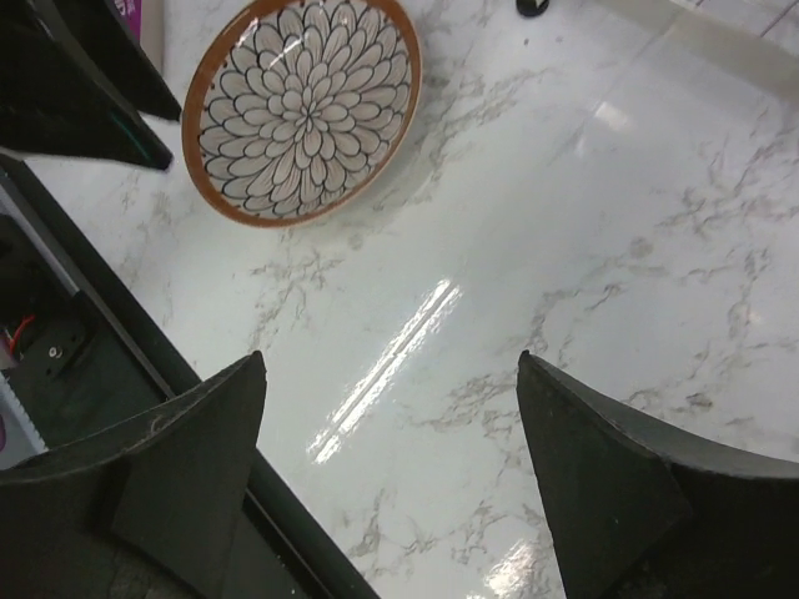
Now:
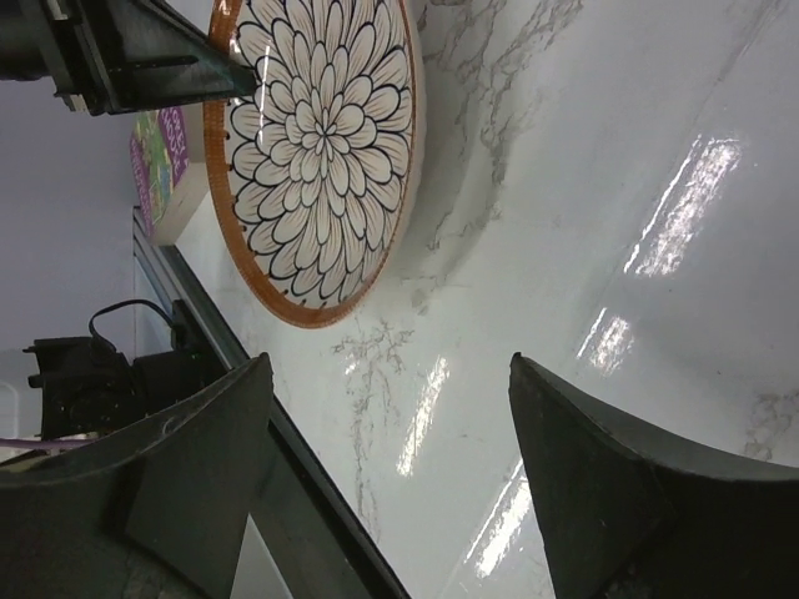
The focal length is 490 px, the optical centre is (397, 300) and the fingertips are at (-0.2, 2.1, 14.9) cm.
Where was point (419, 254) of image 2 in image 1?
[364, 211]
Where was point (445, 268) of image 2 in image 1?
[383, 222]
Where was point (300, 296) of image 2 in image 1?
[253, 211]
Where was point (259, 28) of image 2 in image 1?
[276, 32]
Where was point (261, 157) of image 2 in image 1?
[234, 113]
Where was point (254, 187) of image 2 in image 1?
[220, 130]
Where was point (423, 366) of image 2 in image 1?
[345, 283]
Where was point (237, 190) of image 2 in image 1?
[206, 126]
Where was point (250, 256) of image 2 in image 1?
[205, 175]
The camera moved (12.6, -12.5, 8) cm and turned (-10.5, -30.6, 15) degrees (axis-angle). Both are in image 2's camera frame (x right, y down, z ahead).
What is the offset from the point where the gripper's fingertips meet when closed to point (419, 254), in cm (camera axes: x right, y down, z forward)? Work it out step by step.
Match in image 1: (364, 211)
Lens distortion: small
Without the rotation = (364, 211) rotated by (10.5, 30.6, -15) degrees = (606, 73)
Disparity in x = 606 - 419 = 187 px
Pixels from centre = 606 - 397 = 209 px
Depth = (focal length * move right - pixels from centre * move ahead) / disparity = (490 * 12.6 - 209 * 8) / 187 = (6174 - 1672) / 187 = 4502 / 187 = 24.1 cm
Right of the camera = (x - centre x) * depth / focal length = (419 - 397) * 24.1 / 490 = 1.1 cm
Down from the camera = (y - centre y) * depth / focal length = (254 - 300) * 24.1 / 490 = -2.3 cm
Offset = (right, down, depth) - fingertips = (1.1, -2.3, 24.1) - (-0.2, 2.1, 14.9) = (1.3, -4.4, 9.2) cm
Would the fingertips close on that exact spot? no
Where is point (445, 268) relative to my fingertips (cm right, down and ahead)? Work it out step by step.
Match in image 1: (383, 222)
Lens distortion: small
Without the rotation = (383, 222) rotated by (10.5, 30.6, -15) degrees = (633, 77)
Disparity in y = 77 - 268 = -191 px
Pixels from centre = 77 - 300 = -223 px
Depth = (focal length * move down - pixels from centre * move ahead) / disparity = (490 * (-12.5) - (-223) * 8) / (-191) = (-6125 - (-1784)) / (-191) = -4341 / (-191) = 22.7 cm
Right of the camera = (x - centre x) * depth / focal length = (445 - 397) * 22.7 / 490 = 2.2 cm
Down from the camera = (y - centre y) * depth / focal length = (268 - 300) * 22.7 / 490 = -1.5 cm
Offset = (right, down, depth) - fingertips = (2.2, -1.5, 22.7) - (-0.2, 2.1, 14.9) = (2.4, -3.6, 7.8) cm
Would the fingertips close on that exact spot? no
